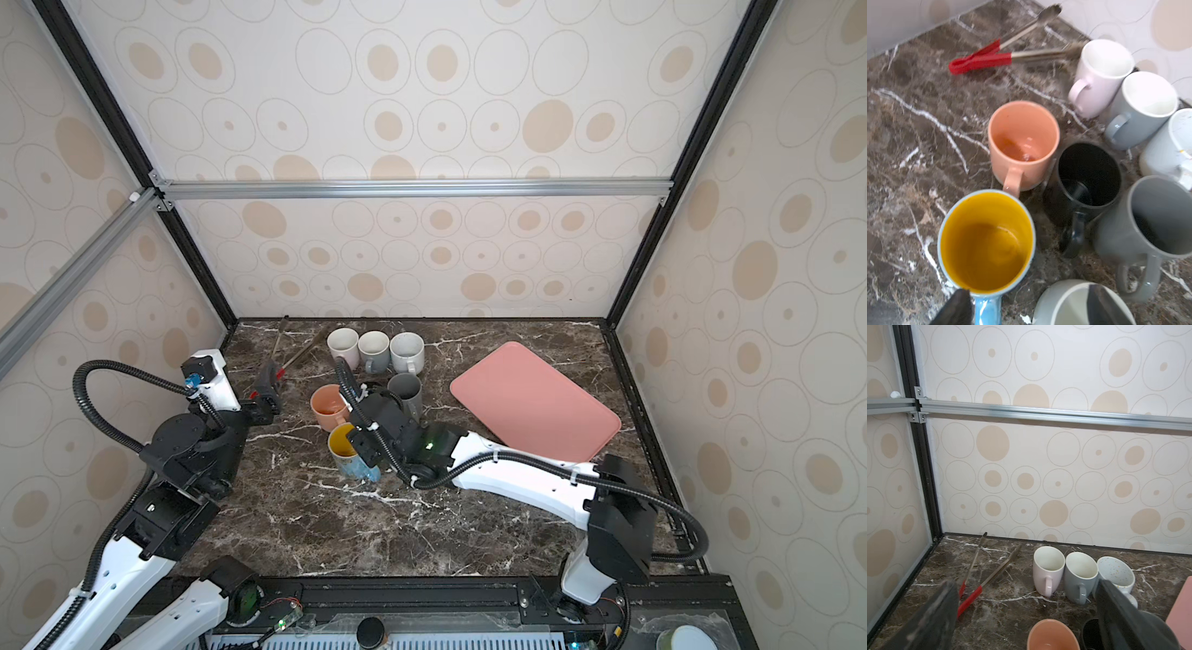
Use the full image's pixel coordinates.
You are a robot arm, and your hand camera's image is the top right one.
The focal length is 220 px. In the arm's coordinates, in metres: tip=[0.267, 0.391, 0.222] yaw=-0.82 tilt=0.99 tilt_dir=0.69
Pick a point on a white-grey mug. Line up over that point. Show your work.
White-grey mug: pixel (1046, 321)
Where the gripper would land: (1012, 304)
Gap right in the picture ≈ 0.029 m
Gap up in the picture ≈ -0.015 m
Picture right, in the arm's axes = (cos(yaw), sin(yaw)) = (cos(-0.82), sin(-0.82)) = (0.682, -0.731)
Picture up, in the arm's axes = (-sin(yaw), cos(yaw)) = (0.731, 0.682)
Move = gap right · picture right + gap up · picture up = 0.029 · (0.682, -0.731) + (-0.015) · (0.731, 0.682) = (0.009, -0.031) m
Target = tip + move = (0.267, 0.391) + (0.009, -0.031) = (0.276, 0.360) m
Length of the move = √(0.009² + (-0.031)²) = 0.032 m
Lined up before the move (within 0.02 m)? 0.032 ≥ 0.02, so no
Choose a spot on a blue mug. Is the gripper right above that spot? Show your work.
Blue mug: pixel (987, 242)
Where the gripper would land: (1012, 304)
Gap right in the picture ≈ -0.035 m
Gap up in the picture ≈ 0.065 m
Picture right, in the arm's axes = (cos(yaw), sin(yaw)) = (cos(-0.82), sin(-0.82)) = (0.682, -0.731)
Picture up, in the arm's axes = (-sin(yaw), cos(yaw)) = (0.731, 0.682)
Move = gap right · picture right + gap up · picture up = -0.035 · (0.682, -0.731) + 0.065 · (0.731, 0.682) = (0.024, 0.070) m
Target = tip + move = (0.267, 0.391) + (0.024, 0.070) = (0.291, 0.461) m
Length of the move = √(0.024² + 0.070²) = 0.074 m
Lined up (within 0.02 m)? 0.074 ≥ 0.02, so no
